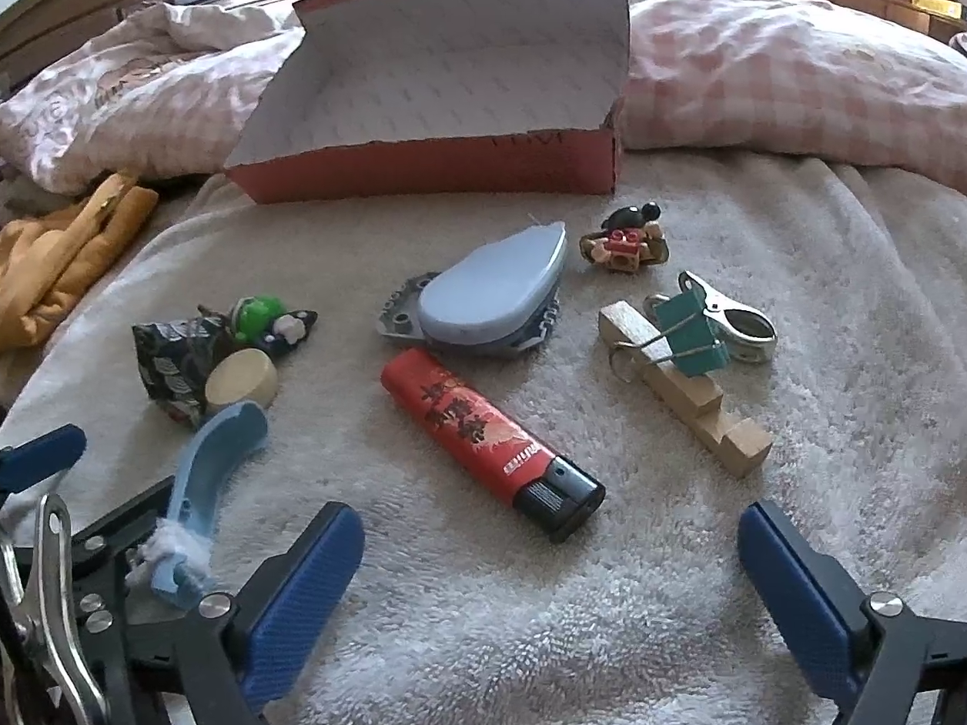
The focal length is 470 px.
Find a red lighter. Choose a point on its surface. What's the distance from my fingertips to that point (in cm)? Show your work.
Where the fingertips would meet: at (554, 502), depth ≈ 12.9 cm
Red lighter: at (526, 474), depth ≈ 12.1 cm
Forward = object depth − fingertip depth = 12.1 − 12.9 = -0.8 cm
Right of the fingertips ≈ -0.7 cm
Down from the fingertips ≈ -1.0 cm
Straight-line distance = √(forward² + right² + down²) = √((-0.8)² + (-0.7)² + (-1.0)²) = 1.5 cm
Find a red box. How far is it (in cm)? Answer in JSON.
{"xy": [483, 71], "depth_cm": 31.2}
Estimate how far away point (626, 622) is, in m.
0.099
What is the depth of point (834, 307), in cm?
17.8
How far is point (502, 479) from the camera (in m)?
0.121
